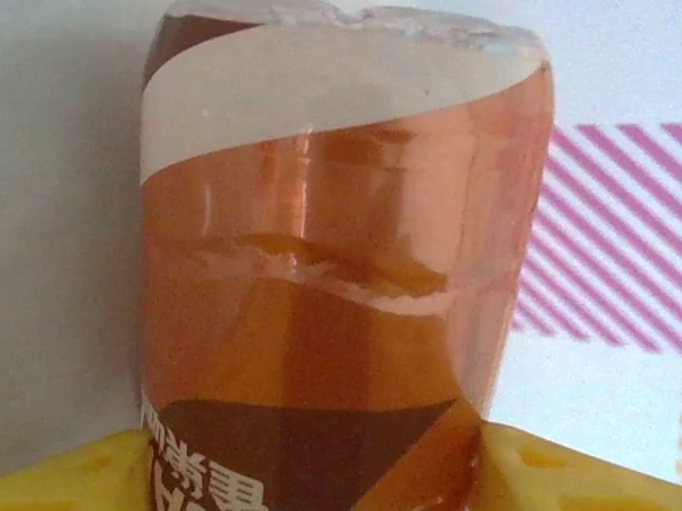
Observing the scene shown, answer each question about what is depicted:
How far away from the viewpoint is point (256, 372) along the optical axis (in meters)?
0.073

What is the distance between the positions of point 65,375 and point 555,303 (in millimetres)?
195

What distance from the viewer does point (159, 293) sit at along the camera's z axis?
8.0 cm

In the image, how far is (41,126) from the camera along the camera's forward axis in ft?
0.287

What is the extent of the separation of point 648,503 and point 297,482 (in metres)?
0.040

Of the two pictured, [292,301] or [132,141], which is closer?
[292,301]

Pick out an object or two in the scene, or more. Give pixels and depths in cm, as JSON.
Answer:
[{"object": "amber bottle", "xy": [339, 293], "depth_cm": 7.1}]

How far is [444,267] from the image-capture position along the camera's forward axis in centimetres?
7.4

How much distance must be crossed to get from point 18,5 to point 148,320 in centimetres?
4.8

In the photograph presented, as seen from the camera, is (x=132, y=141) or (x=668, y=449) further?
(x=668, y=449)

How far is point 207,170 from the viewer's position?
0.232ft

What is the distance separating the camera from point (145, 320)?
8.6cm

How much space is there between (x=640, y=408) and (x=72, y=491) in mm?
233

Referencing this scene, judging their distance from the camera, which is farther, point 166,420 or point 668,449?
point 668,449

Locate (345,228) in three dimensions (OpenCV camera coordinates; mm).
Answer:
(0, -3, 69)

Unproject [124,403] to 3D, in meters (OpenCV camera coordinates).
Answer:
(-0.038, 0.026, 0.107)

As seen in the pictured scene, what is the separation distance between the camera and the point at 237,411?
0.247ft

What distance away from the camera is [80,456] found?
0.080m
